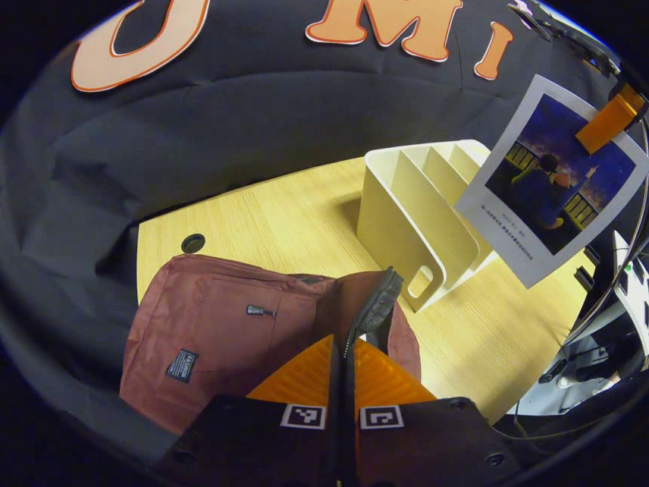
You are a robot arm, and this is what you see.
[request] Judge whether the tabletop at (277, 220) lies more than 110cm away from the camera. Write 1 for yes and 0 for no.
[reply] 0
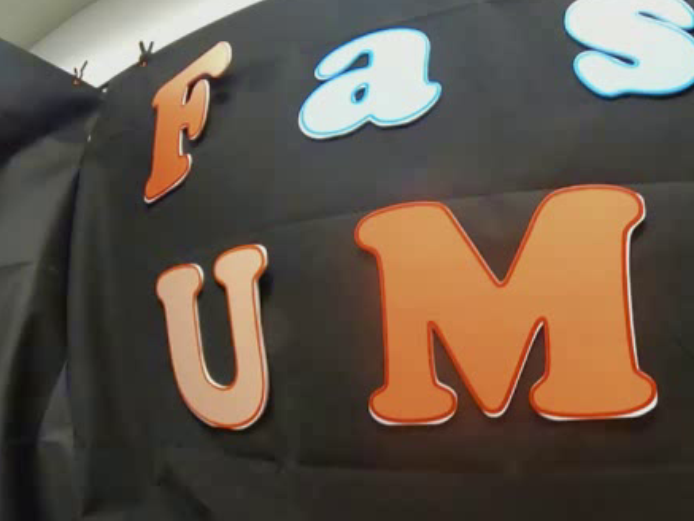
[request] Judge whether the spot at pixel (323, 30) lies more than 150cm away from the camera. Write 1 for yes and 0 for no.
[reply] 0
